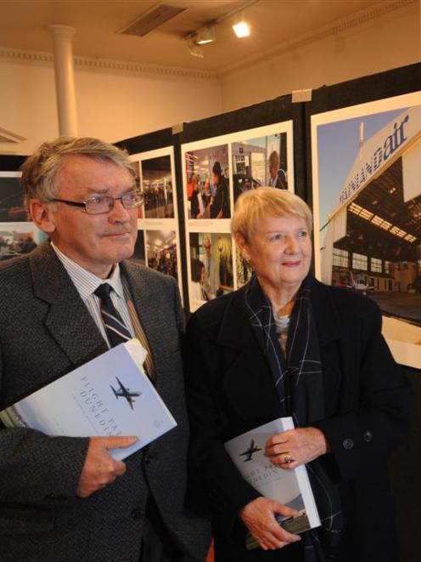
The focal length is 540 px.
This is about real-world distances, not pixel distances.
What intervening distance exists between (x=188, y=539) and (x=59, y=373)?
0.59m

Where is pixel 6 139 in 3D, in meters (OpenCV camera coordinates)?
(-1.90, -1.32, 5.07)

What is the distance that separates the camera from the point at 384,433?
143 cm

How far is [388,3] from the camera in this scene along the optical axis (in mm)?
4762

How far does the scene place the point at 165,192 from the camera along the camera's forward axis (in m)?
3.19

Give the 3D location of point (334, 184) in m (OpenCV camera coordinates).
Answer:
(0.50, -0.38, 2.18)

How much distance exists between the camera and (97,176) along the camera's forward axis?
1.37 m

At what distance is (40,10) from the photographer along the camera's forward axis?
4570mm

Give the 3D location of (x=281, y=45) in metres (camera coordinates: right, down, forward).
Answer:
(0.76, -2.52, 5.84)

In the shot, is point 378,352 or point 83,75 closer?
point 378,352

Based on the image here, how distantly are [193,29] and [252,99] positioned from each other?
1.48 meters

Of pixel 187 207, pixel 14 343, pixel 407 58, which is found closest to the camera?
pixel 14 343

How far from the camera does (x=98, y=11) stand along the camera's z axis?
4668 millimetres

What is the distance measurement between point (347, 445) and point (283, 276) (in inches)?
18.6

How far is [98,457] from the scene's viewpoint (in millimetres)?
1230

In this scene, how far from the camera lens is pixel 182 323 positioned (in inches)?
66.1

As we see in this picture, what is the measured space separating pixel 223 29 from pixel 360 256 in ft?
13.0

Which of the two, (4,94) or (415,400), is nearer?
(415,400)

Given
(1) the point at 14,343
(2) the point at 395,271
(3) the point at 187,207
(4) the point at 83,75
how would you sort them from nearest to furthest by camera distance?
(1) the point at 14,343, (2) the point at 395,271, (3) the point at 187,207, (4) the point at 83,75

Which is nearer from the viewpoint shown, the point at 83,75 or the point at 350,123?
the point at 350,123

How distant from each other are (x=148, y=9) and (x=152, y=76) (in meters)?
1.93

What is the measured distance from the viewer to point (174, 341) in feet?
5.09

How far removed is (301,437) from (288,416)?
95mm
